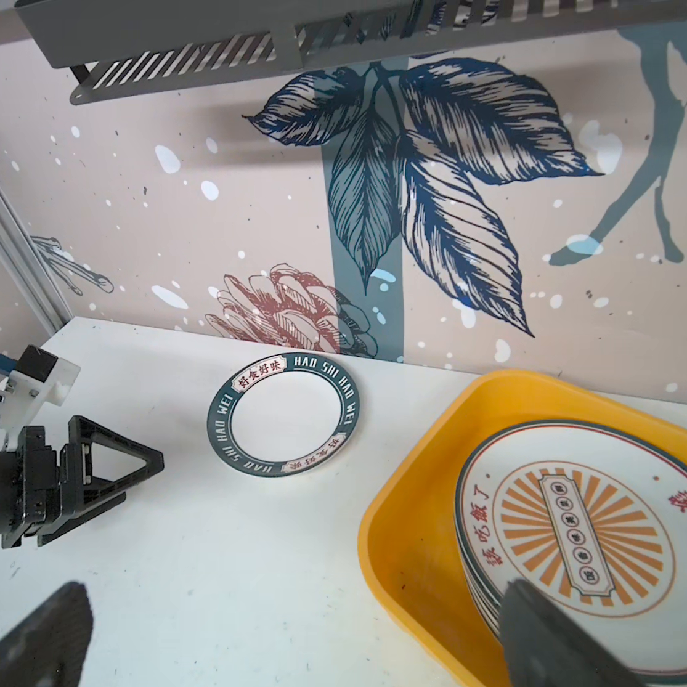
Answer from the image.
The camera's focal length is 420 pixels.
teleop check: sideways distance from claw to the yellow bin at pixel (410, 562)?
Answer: right by 3.9 in
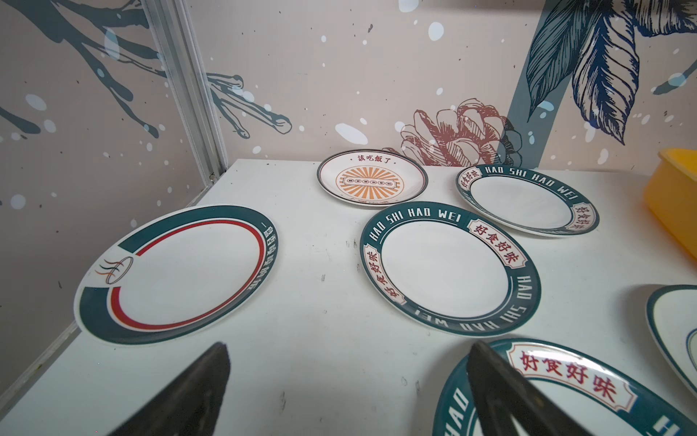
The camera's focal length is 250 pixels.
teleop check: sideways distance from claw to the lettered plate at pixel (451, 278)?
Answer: right by 4.4 in
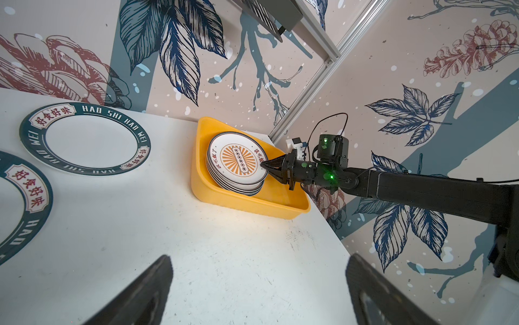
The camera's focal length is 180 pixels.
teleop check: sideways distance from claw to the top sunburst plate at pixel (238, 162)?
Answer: left by 1.9 in
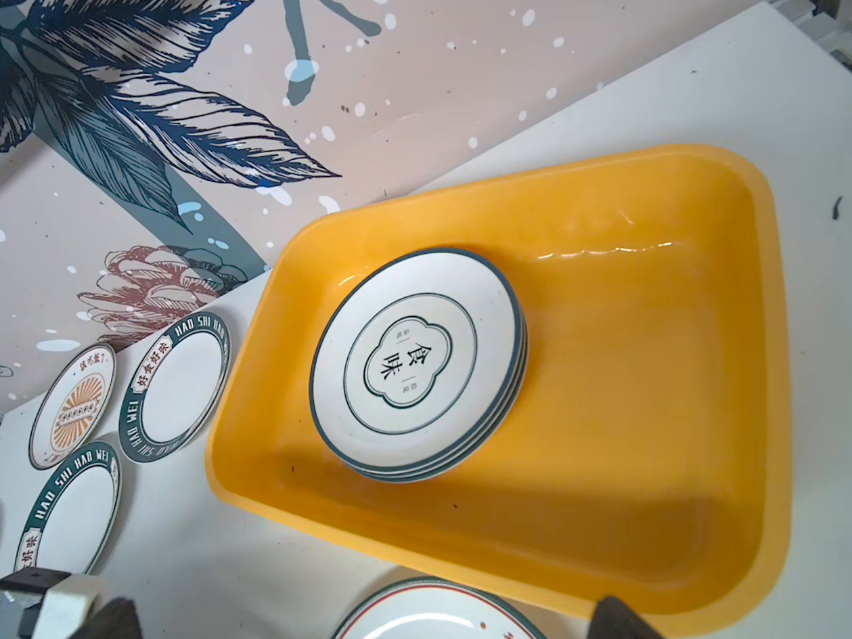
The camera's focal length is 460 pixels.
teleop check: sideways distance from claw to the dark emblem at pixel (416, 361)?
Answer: right by 1.7 in
